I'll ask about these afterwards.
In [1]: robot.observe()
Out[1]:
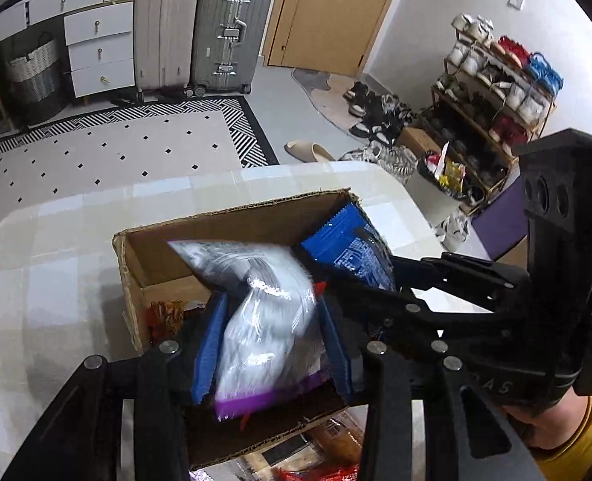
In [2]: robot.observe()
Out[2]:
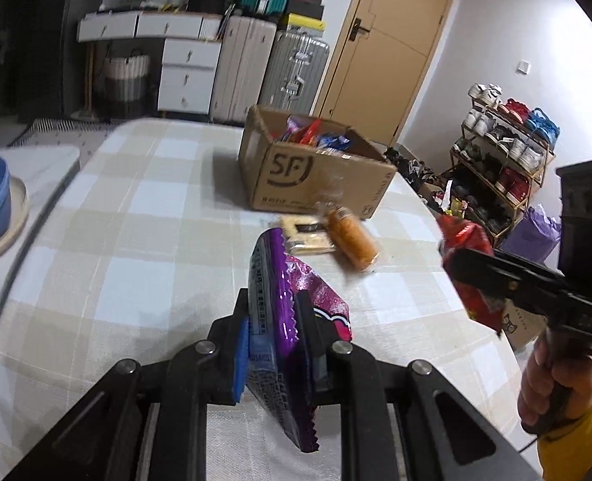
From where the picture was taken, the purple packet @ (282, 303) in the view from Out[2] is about 10.7 cm away.
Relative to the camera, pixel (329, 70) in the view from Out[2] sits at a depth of 218.9 cm.
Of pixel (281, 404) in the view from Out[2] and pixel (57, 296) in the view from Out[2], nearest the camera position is pixel (281, 404) in the view from Out[2].
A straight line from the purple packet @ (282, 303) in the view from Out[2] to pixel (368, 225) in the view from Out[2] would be 40.6 cm long.
